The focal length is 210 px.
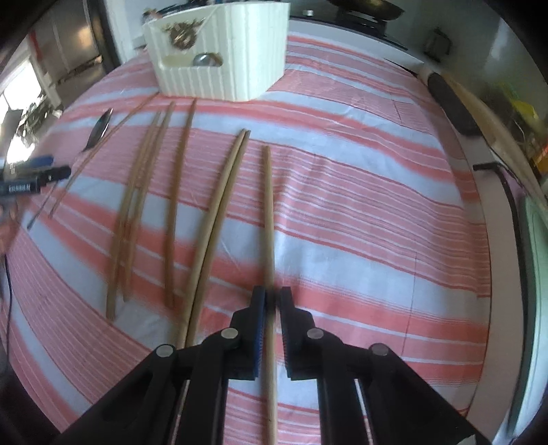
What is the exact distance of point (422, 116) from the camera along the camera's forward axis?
214mm

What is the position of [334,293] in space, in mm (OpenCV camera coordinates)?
(41, 37, 128)

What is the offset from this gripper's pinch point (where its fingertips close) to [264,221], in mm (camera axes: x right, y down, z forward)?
(-5, -47, 18)

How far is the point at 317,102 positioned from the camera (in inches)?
8.33

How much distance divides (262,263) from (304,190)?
2.58 inches

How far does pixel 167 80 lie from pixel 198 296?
269 millimetres

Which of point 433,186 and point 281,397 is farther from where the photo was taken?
point 433,186

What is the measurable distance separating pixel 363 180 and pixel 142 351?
217mm

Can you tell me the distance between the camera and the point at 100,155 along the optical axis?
0.178m

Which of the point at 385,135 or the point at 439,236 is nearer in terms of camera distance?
the point at 439,236

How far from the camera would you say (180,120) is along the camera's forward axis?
194 millimetres

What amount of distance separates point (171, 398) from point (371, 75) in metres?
0.481

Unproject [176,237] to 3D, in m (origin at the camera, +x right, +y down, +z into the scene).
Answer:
(-0.067, 0.000, 0.140)

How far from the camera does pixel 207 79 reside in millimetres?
185

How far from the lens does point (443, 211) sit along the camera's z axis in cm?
15.2

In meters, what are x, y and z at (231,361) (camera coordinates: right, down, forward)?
(-0.015, 0.047, 0.068)

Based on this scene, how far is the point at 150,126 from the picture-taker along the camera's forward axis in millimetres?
192

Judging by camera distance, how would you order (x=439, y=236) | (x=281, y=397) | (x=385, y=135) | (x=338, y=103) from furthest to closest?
(x=338, y=103), (x=385, y=135), (x=439, y=236), (x=281, y=397)

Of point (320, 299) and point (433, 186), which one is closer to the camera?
point (320, 299)

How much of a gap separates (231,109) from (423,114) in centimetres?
28.4

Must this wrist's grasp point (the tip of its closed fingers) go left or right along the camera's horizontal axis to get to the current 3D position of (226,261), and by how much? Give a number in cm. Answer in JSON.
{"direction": "left", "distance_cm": 3.0}

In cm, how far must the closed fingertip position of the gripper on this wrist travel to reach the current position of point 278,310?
1.2

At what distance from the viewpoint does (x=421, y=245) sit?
5.54 inches

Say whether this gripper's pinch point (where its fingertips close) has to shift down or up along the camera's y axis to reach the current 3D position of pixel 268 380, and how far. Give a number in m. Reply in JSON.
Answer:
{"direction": "down", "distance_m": 0.050}

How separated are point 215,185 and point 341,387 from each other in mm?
154

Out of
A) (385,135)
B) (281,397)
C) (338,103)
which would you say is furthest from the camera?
(338,103)

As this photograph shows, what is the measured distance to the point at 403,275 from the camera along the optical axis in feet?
0.432
